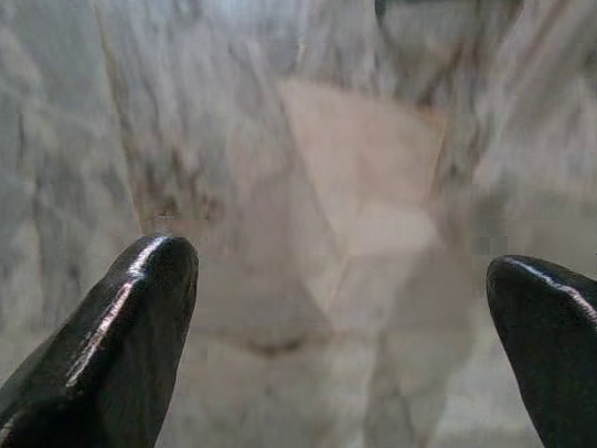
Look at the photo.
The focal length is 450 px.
Input: Can you estimate how far the spot at x=383, y=152 is from the spot at x=100, y=252 (m)?
Output: My estimate is 0.507 m.
Input: Tell me the distance from the viewpoint to the spot at x=383, y=152. (Unit: m)
Output: 0.778 m from the camera.
Input: Check whether the spot at x=100, y=252 lies at a greater depth than the spot at x=12, y=73.
Output: No
